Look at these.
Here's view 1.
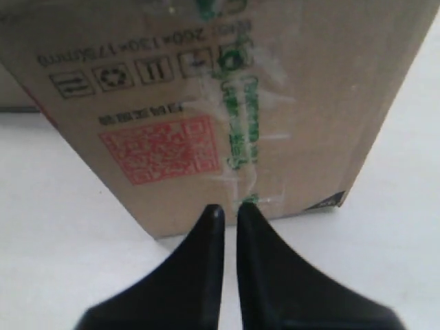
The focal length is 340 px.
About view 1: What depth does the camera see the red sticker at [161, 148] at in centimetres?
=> 14.1 cm
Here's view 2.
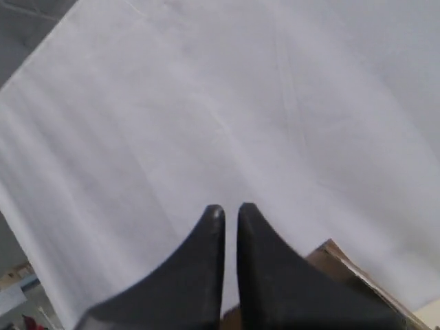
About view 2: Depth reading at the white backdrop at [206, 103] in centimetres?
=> 71.5 cm
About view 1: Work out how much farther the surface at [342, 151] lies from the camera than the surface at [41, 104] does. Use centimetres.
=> 5.7 cm
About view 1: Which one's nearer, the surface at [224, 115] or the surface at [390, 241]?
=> the surface at [224, 115]
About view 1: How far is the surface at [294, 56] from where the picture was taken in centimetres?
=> 11.0 cm
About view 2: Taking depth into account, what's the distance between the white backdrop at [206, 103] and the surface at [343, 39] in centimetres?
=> 28.9 cm
